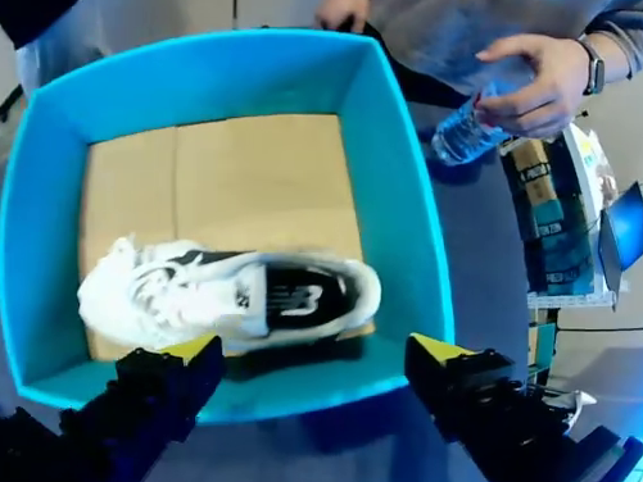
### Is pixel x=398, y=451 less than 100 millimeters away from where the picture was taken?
No.

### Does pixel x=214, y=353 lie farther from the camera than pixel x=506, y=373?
Yes.

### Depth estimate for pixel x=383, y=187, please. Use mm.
249

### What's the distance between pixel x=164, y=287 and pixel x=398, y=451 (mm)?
362

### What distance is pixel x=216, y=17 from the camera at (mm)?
956

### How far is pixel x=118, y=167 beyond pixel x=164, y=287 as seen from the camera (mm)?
82

